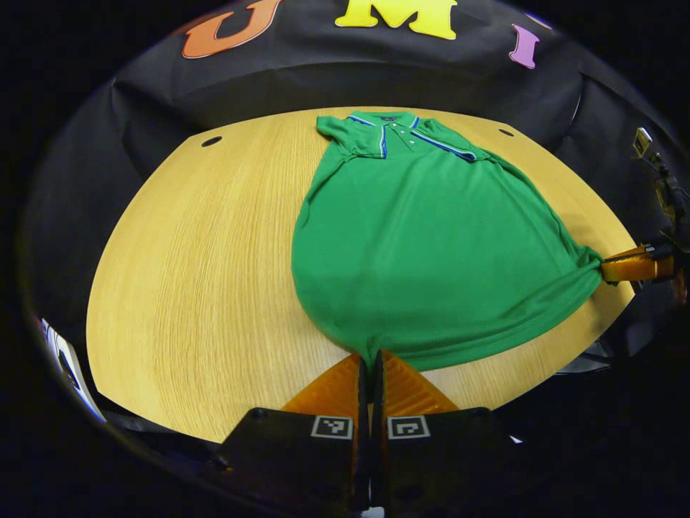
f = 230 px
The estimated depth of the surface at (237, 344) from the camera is 161 millimetres.
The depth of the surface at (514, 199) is 243 millimetres.
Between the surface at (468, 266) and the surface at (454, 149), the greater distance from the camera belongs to the surface at (454, 149).
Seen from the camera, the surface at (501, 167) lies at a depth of 286 millimetres.
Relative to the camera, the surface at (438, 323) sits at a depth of 162 millimetres.
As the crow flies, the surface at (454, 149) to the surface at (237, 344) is 423 millimetres.
